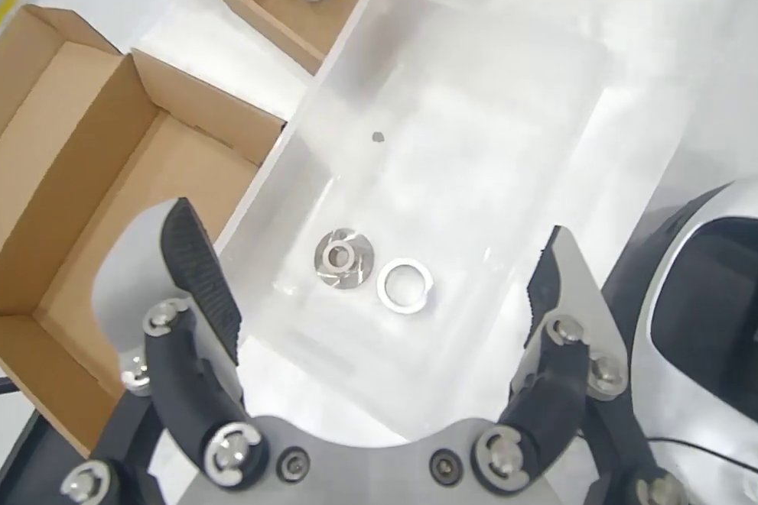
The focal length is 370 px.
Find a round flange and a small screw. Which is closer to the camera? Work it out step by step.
Round flange: pixel (343, 256), depth ~ 34.3 cm
Small screw: pixel (444, 463), depth ~ 6.1 cm
Comparison: 6.1 < 34.3
Closer to the camera: small screw
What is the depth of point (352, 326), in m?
0.332
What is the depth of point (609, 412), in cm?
7.6
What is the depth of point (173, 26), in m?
0.438
